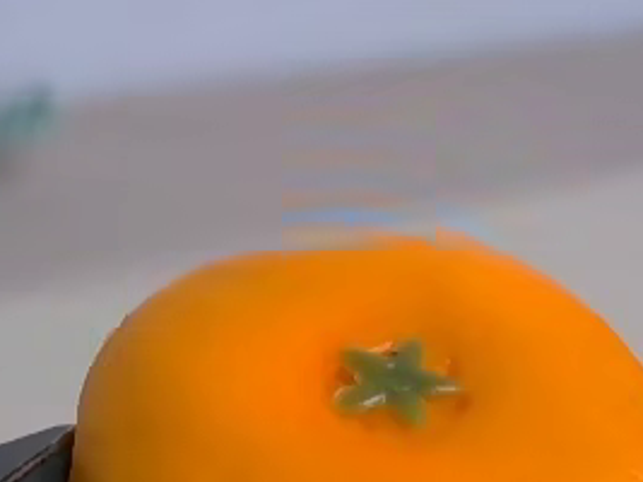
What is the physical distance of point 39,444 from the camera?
3.31 inches

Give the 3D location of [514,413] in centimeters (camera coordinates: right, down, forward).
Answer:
(1.6, 1.5, 8.1)

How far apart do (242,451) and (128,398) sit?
1.4 centimetres

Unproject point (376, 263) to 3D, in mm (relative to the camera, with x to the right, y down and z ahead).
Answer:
(5, 2, 96)

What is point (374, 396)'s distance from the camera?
80 mm

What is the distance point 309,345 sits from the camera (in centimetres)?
8.4

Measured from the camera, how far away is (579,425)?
8.1cm

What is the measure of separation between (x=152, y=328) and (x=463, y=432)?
1.22 inches

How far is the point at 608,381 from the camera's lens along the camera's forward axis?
87 mm

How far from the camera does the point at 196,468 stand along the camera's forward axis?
75mm

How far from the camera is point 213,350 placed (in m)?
0.084

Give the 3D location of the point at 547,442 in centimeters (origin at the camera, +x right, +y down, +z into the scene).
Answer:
(1.9, 1.7, 7.9)

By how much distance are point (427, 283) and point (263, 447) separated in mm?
27

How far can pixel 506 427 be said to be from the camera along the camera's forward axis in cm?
7.9

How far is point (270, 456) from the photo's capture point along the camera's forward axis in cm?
7.4

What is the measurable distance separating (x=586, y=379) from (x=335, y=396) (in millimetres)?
23
